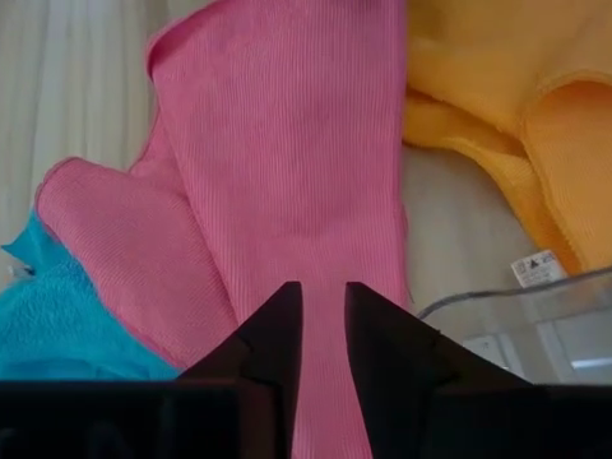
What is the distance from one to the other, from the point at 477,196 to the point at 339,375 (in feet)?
0.414

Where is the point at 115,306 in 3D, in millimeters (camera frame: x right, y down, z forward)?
(-92, 37, 194)

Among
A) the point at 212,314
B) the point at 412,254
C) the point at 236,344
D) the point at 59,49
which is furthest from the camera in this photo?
the point at 59,49

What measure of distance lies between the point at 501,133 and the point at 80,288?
10.02 inches

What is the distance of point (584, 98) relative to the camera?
0.724 feet

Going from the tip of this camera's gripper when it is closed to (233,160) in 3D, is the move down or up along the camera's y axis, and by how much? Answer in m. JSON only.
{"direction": "up", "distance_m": 0.058}

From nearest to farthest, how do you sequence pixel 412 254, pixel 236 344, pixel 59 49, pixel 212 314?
pixel 236 344, pixel 212 314, pixel 412 254, pixel 59 49

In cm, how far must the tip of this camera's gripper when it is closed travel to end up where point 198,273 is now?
12.4

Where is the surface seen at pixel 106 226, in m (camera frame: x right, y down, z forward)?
(-0.108, -0.002, 0.219)

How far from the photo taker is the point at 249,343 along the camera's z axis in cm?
7.0

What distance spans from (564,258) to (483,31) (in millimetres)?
149

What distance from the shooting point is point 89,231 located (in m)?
0.215

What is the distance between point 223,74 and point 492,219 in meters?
0.171

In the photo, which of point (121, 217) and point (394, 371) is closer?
point (394, 371)

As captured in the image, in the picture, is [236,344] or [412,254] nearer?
[236,344]

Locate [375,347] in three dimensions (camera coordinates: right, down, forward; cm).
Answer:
(1.3, 2.3, 7.9)

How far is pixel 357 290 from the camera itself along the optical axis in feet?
0.324

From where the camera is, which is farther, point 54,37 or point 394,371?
point 54,37

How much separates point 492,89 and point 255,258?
16.6cm

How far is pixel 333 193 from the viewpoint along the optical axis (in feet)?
0.730

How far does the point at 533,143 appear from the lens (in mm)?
219

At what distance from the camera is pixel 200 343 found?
0.196 m

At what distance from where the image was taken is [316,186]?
0.725 feet

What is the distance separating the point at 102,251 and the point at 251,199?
0.268 ft

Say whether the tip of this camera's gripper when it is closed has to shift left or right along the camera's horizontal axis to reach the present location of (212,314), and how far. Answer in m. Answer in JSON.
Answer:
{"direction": "left", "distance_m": 0.054}

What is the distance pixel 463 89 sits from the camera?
0.803ft

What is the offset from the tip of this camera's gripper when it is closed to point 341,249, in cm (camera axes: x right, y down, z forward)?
(1.2, -1.0, 11.1)
